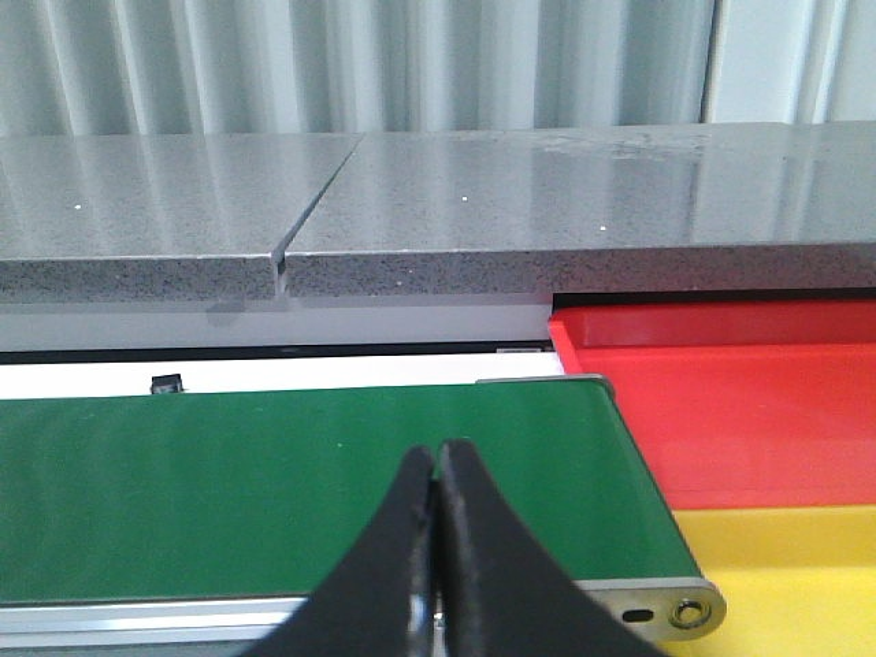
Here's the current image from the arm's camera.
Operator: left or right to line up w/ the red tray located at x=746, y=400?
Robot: right
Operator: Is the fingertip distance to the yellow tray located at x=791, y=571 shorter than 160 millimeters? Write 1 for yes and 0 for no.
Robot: 0
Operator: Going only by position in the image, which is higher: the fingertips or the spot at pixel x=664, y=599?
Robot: the fingertips
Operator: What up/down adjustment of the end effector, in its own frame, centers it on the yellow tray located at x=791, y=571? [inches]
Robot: down by 6.6 inches
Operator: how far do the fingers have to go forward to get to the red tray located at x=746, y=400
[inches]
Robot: 13.4 inches
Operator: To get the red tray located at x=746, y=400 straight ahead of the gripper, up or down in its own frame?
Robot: down
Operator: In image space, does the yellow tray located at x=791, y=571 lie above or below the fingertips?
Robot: below
